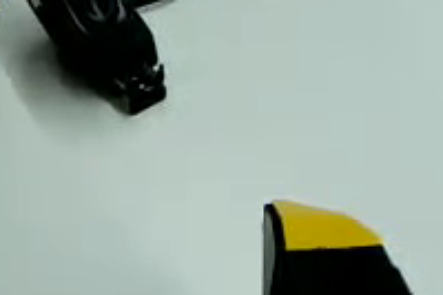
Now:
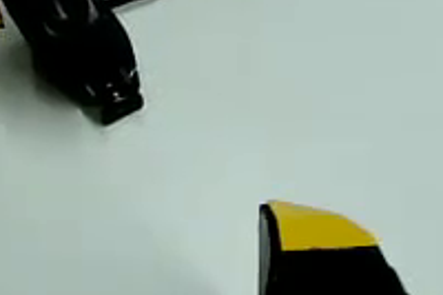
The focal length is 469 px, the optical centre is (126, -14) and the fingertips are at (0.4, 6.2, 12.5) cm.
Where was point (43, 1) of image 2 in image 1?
[80, 1]
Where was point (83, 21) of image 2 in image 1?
[113, 19]
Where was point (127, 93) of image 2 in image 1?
[152, 84]
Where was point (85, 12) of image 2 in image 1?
[115, 11]
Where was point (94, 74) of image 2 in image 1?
[121, 69]
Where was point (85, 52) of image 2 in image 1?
[111, 51]
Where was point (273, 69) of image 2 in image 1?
[279, 66]
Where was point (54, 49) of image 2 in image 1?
[81, 47]
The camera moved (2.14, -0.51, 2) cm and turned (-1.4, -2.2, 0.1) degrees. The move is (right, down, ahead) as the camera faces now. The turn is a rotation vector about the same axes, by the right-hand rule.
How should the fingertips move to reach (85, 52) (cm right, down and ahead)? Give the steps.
In image 1: (111, 51)
Lens distortion: small
Corrected for the turn = (111, 51) rotated by (1.4, 2.2, -0.1) degrees = (129, 39)
Parallax in x = 129 − 85 = 44 px
Pixels from centre = 129 − 126 = 3 px
Depth = (focal length × move right − pixels from centre × move ahead) ÷ parallax = (469 × 2.14 − 3 × 2) ÷ 44 = (1003.66 − 6) ÷ 44 = 997.66 ÷ 44 = 22.7 cm
Right of the camera = (x − centre x) × depth ÷ focal length = (85 − 126) × 22.7 ÷ 469 = -2.0 cm
Down from the camera = (y − centre y) × depth ÷ focal length = (52 − (-14)) × 22.7 ÷ 469 = 3.2 cm
From the fingertips = (right, down, depth) − fingertips = (-2.0, 3.2, 22.7) − (0.4, 6.2, 12.5) = (-2.4, -3.0, 10.2) cm
Is that point where the fingertips would close? no
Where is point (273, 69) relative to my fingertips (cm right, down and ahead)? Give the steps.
In image 1: (279, 66)
Lens distortion: small
Corrected for the turn = (279, 66) rotated by (1.4, 2.2, -0.1) degrees = (299, 55)
Parallax in x = 299 − 273 = 26 px
Pixels from centre = 299 − 126 = 173 px
Depth = (focal length × move right − pixels from centre × move ahead) ÷ parallax = (469 × 2.14 − 173 × 2) ÷ 26 = (1003.66 − 346) ÷ 26 = 657.66 ÷ 26 = 25.3 cm
Right of the camera ≈ 8.3 cm
Down from the camera ≈ 4.7 cm
From the fingertips = (right, down, depth) − fingertips = (8.3, 4.7, 25.3) − (0.4, 6.2, 12.5) = (7.9, -1.5, 12.8) cm
Is that point where the fingertips would close? no
